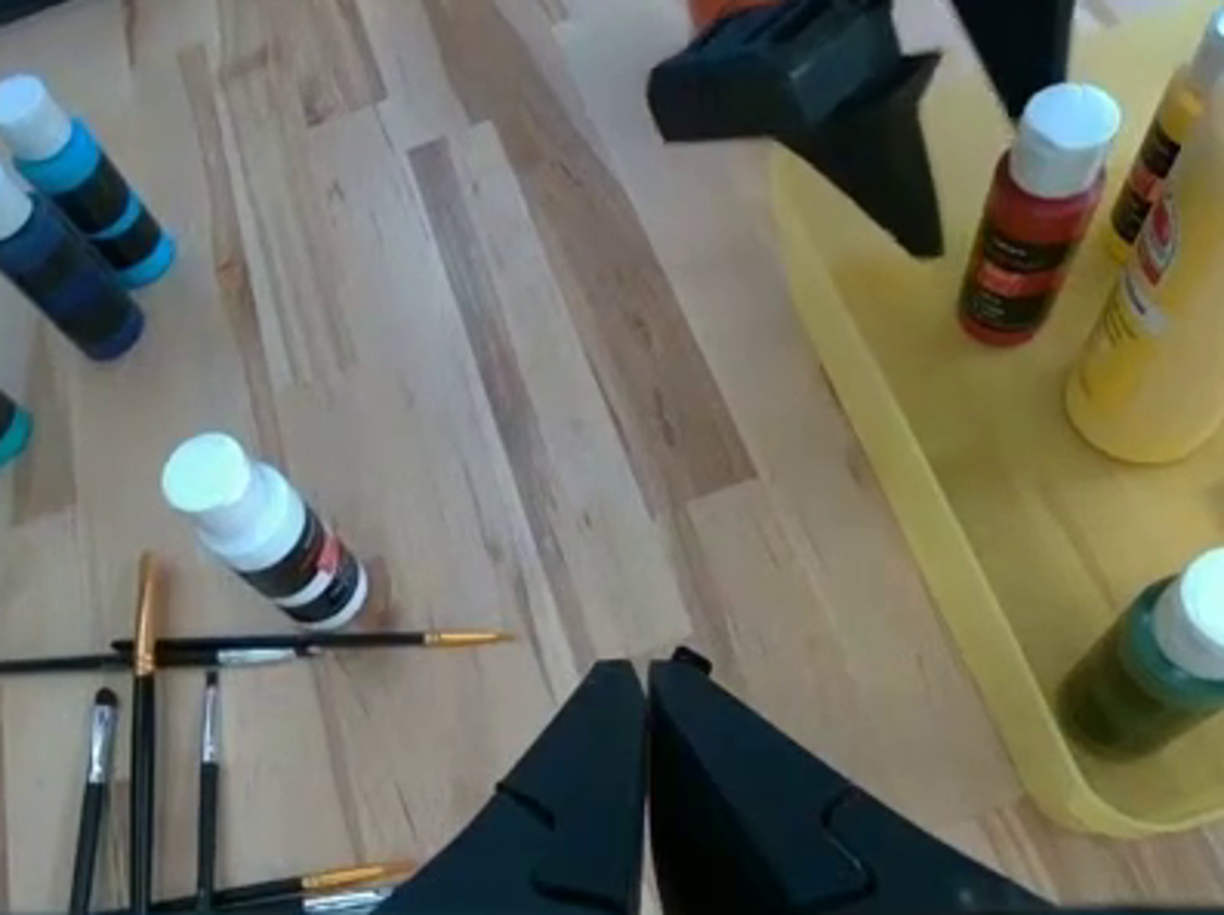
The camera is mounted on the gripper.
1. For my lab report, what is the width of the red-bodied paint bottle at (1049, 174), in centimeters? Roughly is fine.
Just about 3 centimeters.
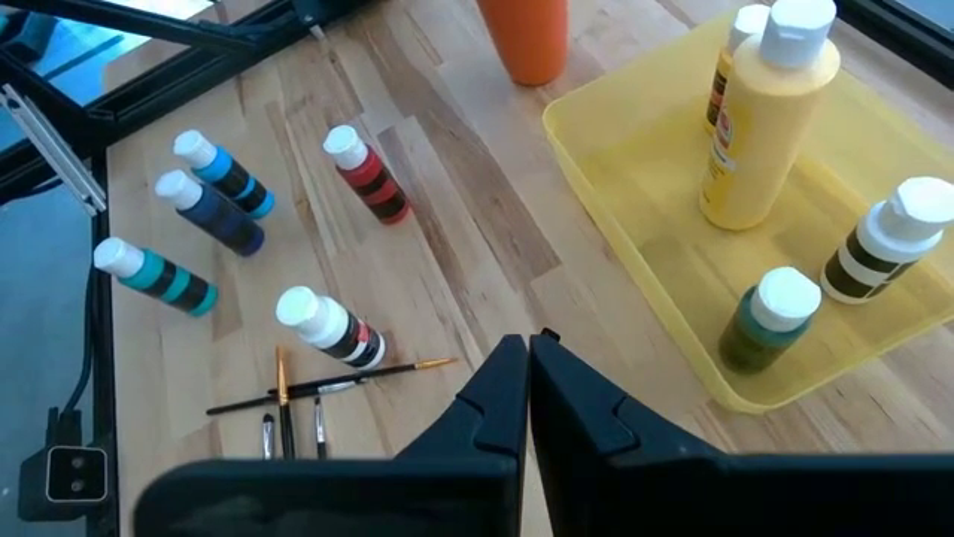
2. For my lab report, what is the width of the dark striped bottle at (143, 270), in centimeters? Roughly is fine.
Just about 3 centimeters.
